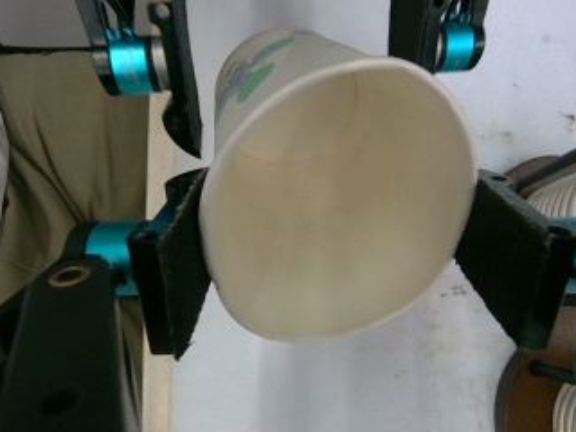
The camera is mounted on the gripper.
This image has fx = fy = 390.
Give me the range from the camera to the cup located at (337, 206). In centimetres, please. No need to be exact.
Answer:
That's 13 cm.
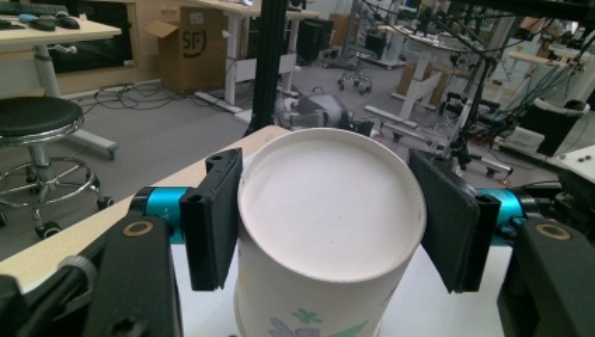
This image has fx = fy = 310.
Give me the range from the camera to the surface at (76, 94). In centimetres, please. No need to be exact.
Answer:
That's 214 cm.
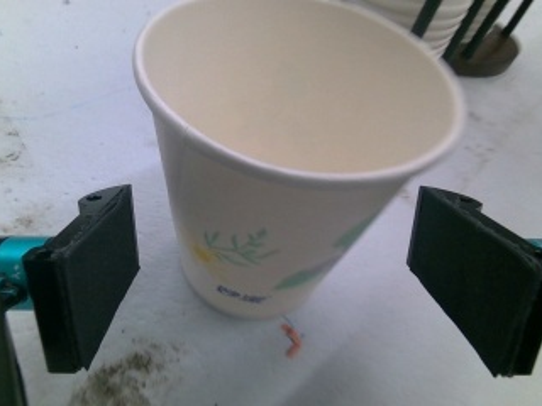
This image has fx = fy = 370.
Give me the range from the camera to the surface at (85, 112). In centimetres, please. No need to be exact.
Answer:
That's 18 cm.
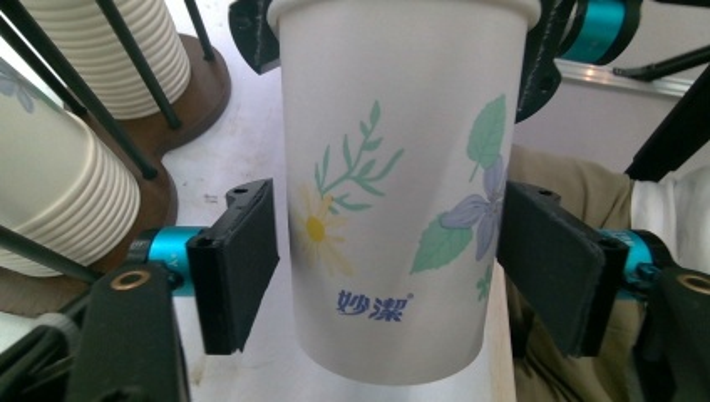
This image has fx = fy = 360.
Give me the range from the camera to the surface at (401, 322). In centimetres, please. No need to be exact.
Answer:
That's 8 cm.
